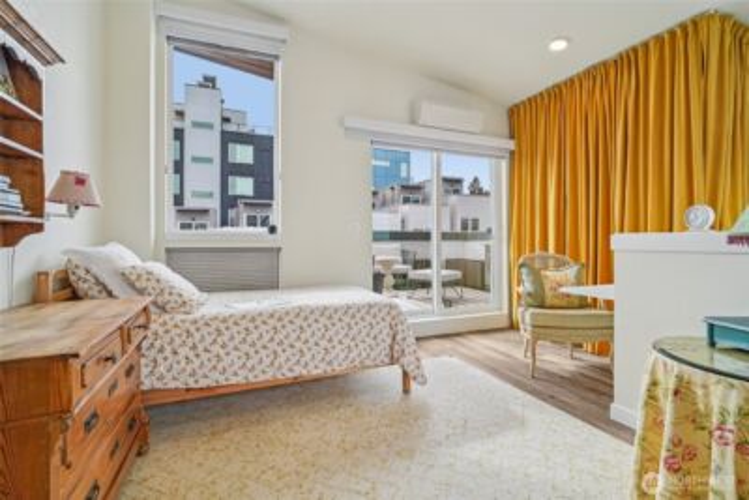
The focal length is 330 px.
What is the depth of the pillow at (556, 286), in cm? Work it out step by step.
Edge pixels: (543, 298), (586, 298)
True size ~ 35.8 cm
Size in the image = 586 - 543 = 43 px
Depth = focal length * true size / size in the image = 330 * 35.8 / 43 = 274.7 cm
